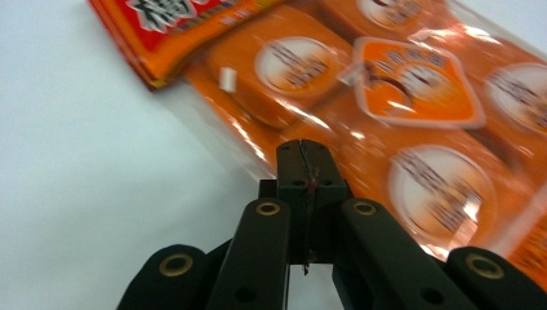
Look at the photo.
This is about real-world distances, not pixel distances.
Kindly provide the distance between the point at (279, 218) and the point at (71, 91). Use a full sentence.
The distance from the point at (279, 218) to the point at (71, 91) is 14.2 centimeters.
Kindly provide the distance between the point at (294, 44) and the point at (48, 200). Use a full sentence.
The distance from the point at (294, 44) to the point at (48, 200) is 13.7 centimeters.
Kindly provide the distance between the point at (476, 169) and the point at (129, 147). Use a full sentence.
The distance from the point at (476, 169) to the point at (129, 147) is 15.0 centimeters.
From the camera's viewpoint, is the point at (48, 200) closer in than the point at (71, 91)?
yes
